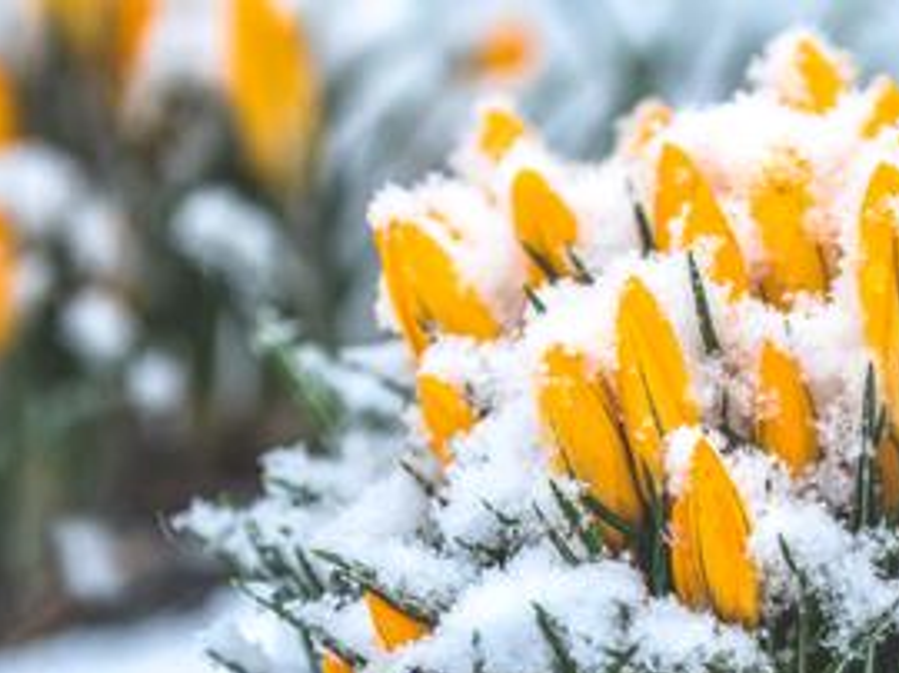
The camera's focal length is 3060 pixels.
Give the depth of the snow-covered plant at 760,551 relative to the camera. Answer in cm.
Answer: 44.7 cm.
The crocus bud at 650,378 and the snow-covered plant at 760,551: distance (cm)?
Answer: 3.1 cm.
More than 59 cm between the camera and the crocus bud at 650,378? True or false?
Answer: False.
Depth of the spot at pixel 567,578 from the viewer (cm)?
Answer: 45.1 cm.
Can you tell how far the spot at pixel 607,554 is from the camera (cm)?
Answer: 46.1 cm.
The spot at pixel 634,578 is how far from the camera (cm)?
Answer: 45.5 cm.
